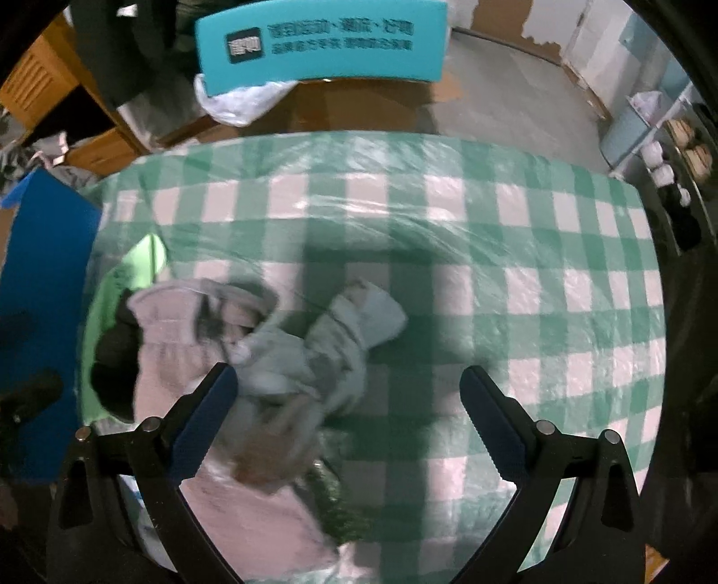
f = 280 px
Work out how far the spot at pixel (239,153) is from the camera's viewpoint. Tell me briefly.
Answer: Roughly 19.9 cm.
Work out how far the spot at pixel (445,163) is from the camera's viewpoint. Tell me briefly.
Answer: Roughly 18.9 cm.
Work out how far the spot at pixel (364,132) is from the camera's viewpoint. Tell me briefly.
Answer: Roughly 19.2 cm.
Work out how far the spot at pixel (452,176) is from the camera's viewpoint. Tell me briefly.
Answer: Roughly 19.0 cm.
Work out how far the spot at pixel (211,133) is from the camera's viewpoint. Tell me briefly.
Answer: Roughly 49.6 cm.
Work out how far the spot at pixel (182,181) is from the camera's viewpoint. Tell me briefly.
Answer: Roughly 20.1 cm.
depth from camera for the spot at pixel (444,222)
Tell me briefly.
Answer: Estimated at 19.1 cm.
